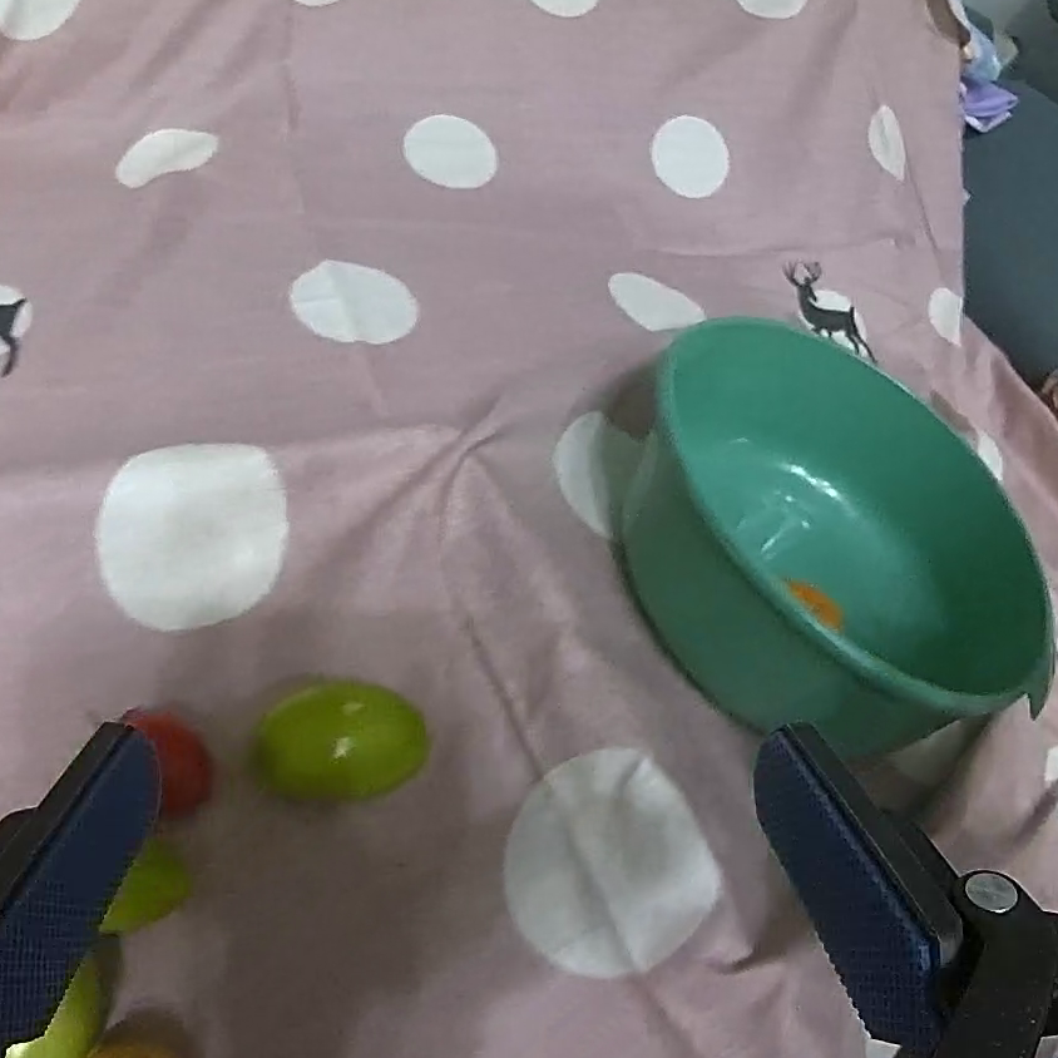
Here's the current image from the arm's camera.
to get centred horizontally in the frame, the pink polka-dot cloth at column 342, row 159 needs to go right.
Along the image's vertical axis, the pink polka-dot cloth at column 342, row 159 is displaced from the smooth green oval fruit at column 342, row 741 in this direction: up.
Distance to the camera of the smooth green oval fruit at column 342, row 741, compared with the pink polka-dot cloth at column 342, row 159: closer.
